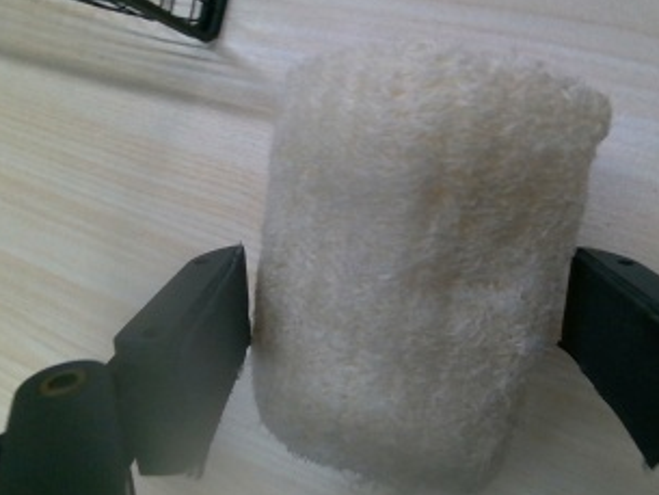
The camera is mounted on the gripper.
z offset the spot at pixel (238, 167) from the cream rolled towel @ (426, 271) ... 0.078 m
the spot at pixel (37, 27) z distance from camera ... 0.172 m
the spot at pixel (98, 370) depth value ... 0.067 m
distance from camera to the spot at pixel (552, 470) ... 0.130 m
